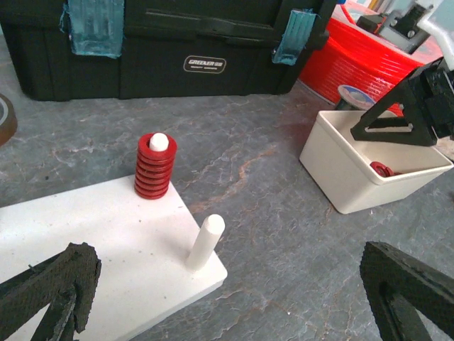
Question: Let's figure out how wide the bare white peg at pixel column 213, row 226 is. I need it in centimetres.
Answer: Maybe 1.3cm.

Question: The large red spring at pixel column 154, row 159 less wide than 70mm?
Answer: yep

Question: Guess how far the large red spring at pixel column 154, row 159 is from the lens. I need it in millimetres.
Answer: Its depth is about 215mm.

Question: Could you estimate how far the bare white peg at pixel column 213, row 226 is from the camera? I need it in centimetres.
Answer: Its depth is about 17.5cm.

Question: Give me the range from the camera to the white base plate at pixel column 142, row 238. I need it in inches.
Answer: The white base plate at pixel column 142, row 238 sits about 8.7in away.

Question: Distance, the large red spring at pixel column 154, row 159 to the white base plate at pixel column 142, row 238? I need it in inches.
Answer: I get 2.5in.

